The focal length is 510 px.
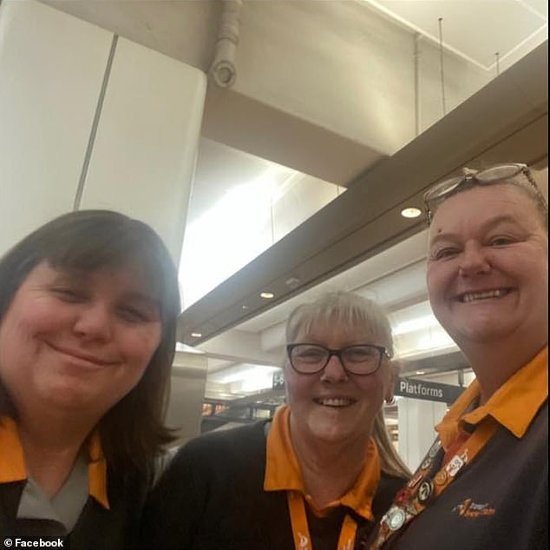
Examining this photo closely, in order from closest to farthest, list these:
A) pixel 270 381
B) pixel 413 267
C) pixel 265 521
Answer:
pixel 265 521, pixel 270 381, pixel 413 267

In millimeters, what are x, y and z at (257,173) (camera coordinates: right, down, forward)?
(-80, -456, 2293)

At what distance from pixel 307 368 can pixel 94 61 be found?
965 millimetres

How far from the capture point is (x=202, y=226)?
2.55 metres

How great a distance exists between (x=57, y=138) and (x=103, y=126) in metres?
0.12

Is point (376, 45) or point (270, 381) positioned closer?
point (270, 381)

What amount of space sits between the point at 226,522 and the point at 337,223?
1241mm

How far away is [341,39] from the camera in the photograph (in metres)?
1.63

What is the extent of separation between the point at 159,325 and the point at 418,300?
79 cm

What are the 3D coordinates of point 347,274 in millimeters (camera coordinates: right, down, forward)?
(305, -4, 2152)

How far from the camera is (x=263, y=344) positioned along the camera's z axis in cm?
264

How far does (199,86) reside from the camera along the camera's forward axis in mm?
1404

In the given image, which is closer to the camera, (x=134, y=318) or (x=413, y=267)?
(x=134, y=318)

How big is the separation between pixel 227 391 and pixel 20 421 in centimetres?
179

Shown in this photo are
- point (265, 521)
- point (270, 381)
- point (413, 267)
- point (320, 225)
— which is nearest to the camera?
point (265, 521)

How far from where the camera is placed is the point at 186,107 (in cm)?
137

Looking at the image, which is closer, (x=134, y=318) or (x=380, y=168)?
(x=134, y=318)

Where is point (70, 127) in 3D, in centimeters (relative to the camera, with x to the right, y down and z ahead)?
(-49, -35, 121)

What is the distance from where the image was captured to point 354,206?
5.85 feet

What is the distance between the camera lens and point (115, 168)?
1.24 m

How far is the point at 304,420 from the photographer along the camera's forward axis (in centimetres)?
86

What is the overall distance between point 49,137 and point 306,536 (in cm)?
100

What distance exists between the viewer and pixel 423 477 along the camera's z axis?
53 centimetres
